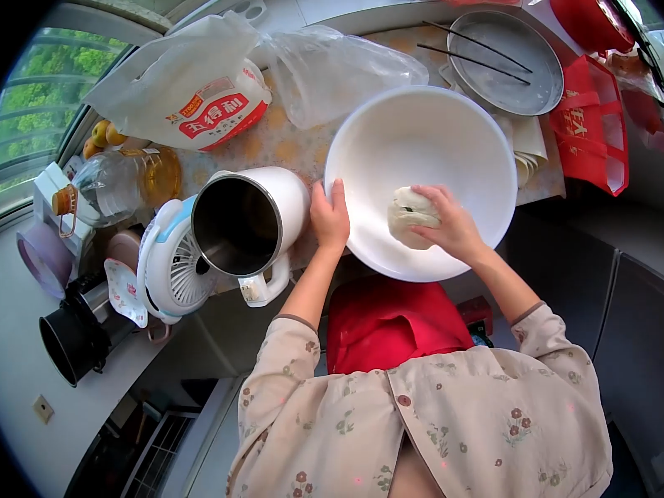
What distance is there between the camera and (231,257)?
0.405 metres

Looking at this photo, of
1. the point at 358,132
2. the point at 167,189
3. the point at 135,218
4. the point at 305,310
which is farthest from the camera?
the point at 135,218

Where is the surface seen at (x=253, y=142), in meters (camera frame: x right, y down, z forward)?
(-0.178, -0.237, 0.518)

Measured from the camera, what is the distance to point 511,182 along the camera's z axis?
36.8 centimetres

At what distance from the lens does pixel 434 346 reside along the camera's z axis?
1.282ft

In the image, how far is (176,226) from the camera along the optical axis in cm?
37.3

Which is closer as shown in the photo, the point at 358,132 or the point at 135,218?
the point at 358,132

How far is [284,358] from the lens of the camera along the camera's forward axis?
31.8cm

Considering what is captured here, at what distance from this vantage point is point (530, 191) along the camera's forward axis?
47.0cm

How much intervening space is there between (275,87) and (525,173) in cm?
57.1

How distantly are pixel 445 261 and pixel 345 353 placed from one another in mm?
259

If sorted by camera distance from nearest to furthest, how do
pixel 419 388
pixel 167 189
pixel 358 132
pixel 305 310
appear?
pixel 419 388 < pixel 305 310 < pixel 358 132 < pixel 167 189

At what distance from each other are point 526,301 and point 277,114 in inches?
23.16

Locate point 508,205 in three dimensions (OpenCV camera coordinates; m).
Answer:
(0.322, -0.086, 0.385)

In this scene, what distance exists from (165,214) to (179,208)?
3.1 cm

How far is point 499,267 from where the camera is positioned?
31.8 cm

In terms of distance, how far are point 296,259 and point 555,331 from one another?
0.532 m

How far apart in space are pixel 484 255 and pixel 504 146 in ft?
0.691

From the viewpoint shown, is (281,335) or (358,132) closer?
(281,335)

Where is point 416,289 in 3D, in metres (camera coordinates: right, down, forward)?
(0.198, 0.095, 0.572)

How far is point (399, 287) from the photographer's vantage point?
22.03 inches

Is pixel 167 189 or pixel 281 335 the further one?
pixel 167 189

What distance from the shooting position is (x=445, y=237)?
35.2 centimetres
